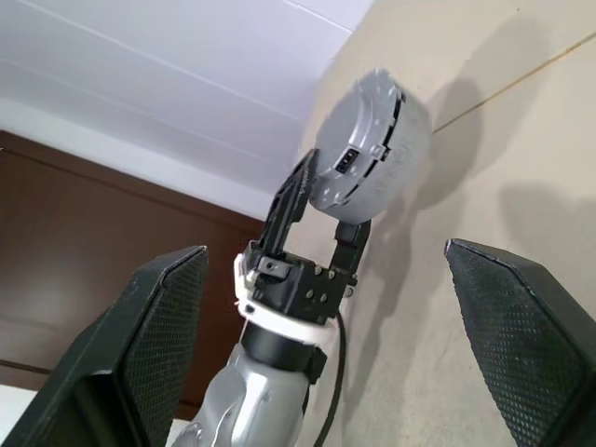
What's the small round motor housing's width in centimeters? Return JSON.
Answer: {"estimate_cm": 8}
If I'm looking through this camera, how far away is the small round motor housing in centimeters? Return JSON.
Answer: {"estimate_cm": 18}
